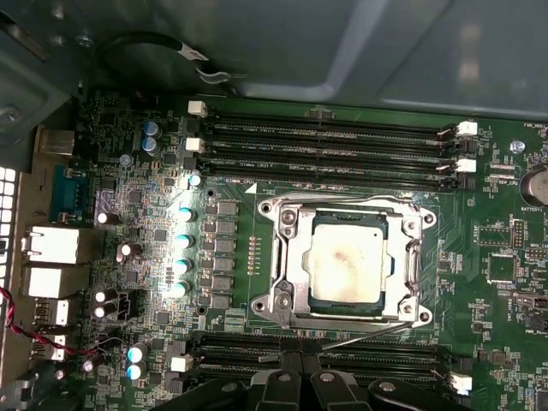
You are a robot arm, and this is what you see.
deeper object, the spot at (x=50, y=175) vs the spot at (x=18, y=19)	The spot at (x=50, y=175).
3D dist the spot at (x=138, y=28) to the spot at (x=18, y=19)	4.0 centimetres.
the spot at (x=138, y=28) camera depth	13.8 centimetres.
